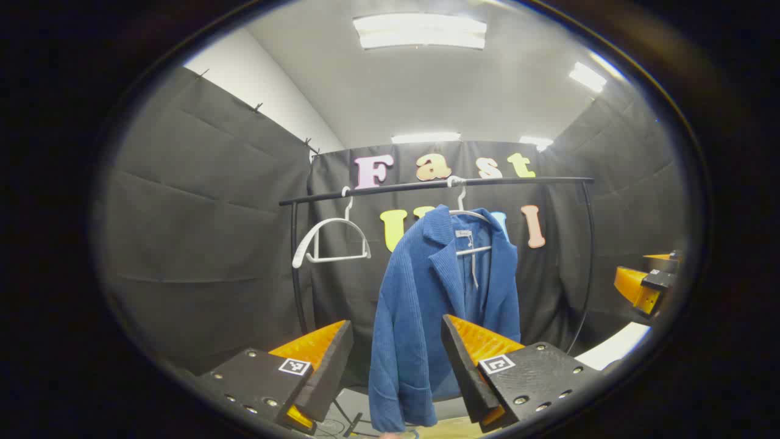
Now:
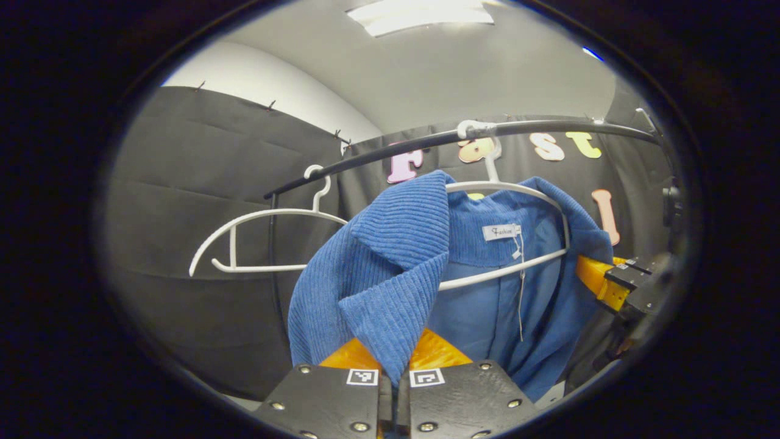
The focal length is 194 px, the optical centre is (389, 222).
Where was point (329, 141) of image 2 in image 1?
[300, 149]
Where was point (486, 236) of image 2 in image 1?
[457, 235]
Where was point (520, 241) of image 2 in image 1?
[471, 238]
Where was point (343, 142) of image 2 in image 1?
[312, 151]
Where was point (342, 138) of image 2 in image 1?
[311, 147]
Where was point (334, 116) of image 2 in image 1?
[303, 123]
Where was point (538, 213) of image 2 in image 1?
[479, 226]
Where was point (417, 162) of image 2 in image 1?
[381, 177]
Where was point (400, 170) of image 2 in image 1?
[366, 182]
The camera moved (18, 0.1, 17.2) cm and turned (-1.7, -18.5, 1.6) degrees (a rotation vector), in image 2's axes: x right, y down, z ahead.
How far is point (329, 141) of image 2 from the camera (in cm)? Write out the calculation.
Same point in image 1: (300, 149)
Lens distortion: too large to triangulate
Depth ≈ 124.3 cm
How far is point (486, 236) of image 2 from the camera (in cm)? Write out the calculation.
Same point in image 1: (457, 235)
Lens distortion: too large to triangulate
Depth ≈ 17.1 cm
